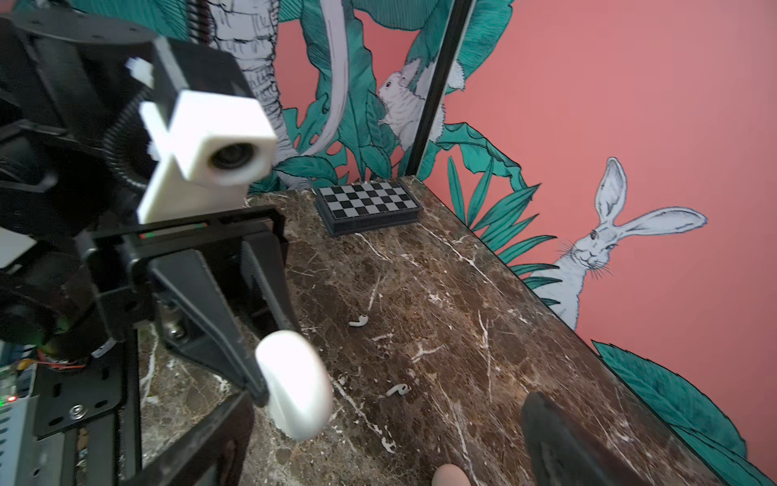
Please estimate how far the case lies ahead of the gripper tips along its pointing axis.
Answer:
about 23 mm
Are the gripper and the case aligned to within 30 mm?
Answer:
nope
